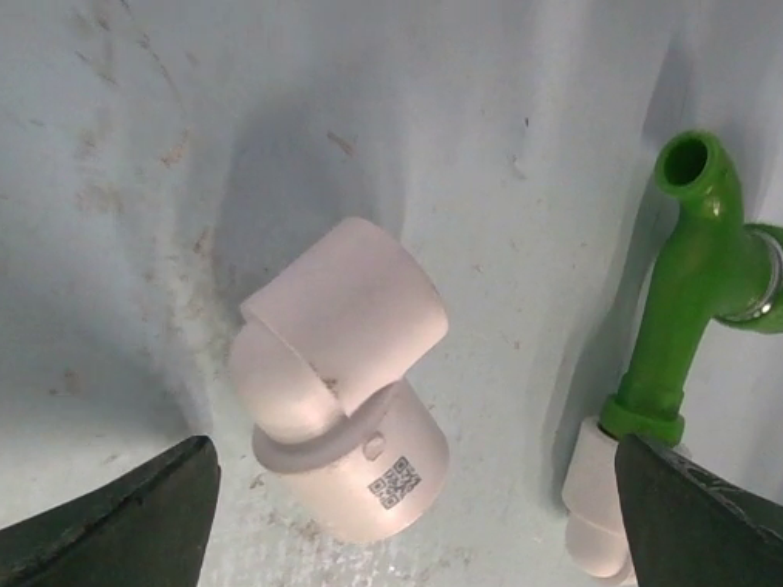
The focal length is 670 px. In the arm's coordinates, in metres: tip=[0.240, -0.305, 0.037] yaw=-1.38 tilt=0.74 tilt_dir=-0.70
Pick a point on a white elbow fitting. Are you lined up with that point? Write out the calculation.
White elbow fitting: at (348, 312)
Going straight down, the gripper lands at: (417, 451)
Gap right in the image ≈ -0.014 m
Gap up in the image ≈ 0.036 m
Image right, in the arm's axes = (cos(yaw), sin(yaw)) = (cos(-1.38), sin(-1.38)) = (0.190, -0.982)
Image up, in the arm's axes = (-sin(yaw), cos(yaw)) = (0.982, 0.190)
Move = gap right × image right + gap up × image up = -0.014 × (0.190, -0.982) + 0.036 × (0.982, 0.190) = (0.033, 0.021) m
New position = tip + move = (0.240, -0.305) + (0.033, 0.021) = (0.273, -0.284) m
Length of the move = √(0.033² + 0.021²) = 0.039 m
Lined up (within 0.02 m)? 0.039 ≥ 0.02, so no
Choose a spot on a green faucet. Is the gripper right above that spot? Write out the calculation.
Green faucet: at (738, 274)
Going straight down, the gripper lands at: (417, 451)
Gap right in the image ≈ 0.123 m
Gap up in the image ≈ 0.020 m
Image right, in the arm's axes = (cos(yaw), sin(yaw)) = (cos(-1.38), sin(-1.38)) = (0.190, -0.982)
Image up, in the arm's axes = (-sin(yaw), cos(yaw)) = (0.982, 0.190)
Move = gap right × image right + gap up × image up = 0.123 × (0.190, -0.982) + 0.020 × (0.982, 0.190) = (0.043, -0.117) m
New position = tip + move = (0.240, -0.305) + (0.043, -0.117) = (0.283, -0.422) m
Length of the move = √(0.043² + (-0.117)²) = 0.125 m
Lined up (within 0.02 m)? 0.125 ≥ 0.02, so no
